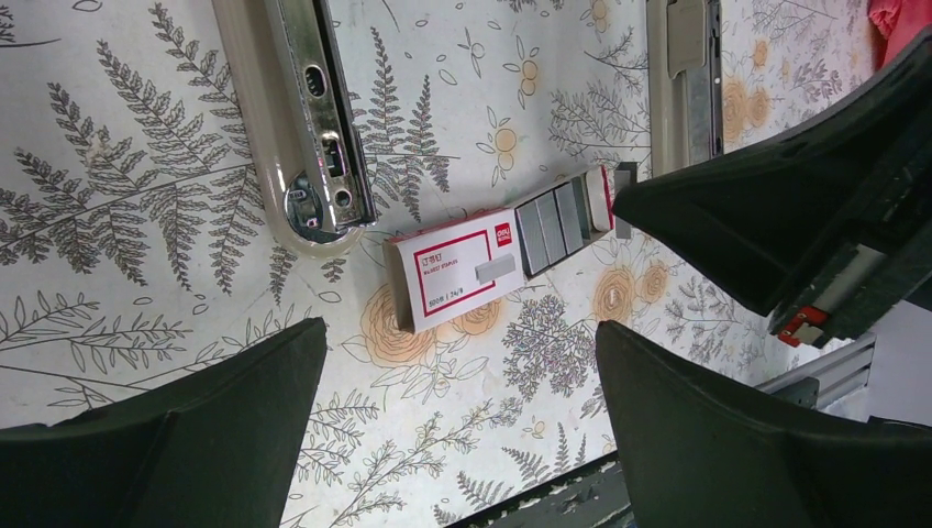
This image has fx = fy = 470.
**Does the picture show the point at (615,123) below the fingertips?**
no

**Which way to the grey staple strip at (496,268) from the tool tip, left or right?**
right

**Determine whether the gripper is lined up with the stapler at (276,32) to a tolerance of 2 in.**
no

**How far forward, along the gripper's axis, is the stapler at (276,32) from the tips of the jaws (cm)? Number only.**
6.4

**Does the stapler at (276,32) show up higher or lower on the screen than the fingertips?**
higher

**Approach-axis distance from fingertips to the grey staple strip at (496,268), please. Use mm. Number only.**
58

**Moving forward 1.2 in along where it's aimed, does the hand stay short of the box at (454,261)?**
yes

